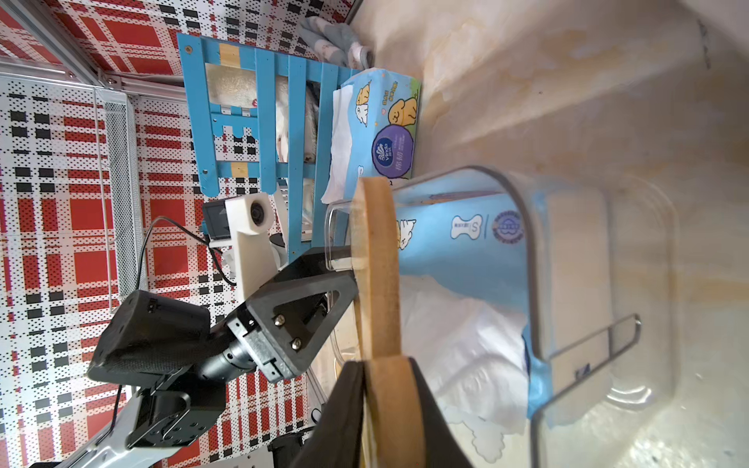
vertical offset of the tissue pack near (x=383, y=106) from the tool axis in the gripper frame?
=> up: 75 mm
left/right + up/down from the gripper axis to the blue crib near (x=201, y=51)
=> left: 188 mm, then up: 122 mm
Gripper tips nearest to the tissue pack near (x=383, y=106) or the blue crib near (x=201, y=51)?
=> tissue pack
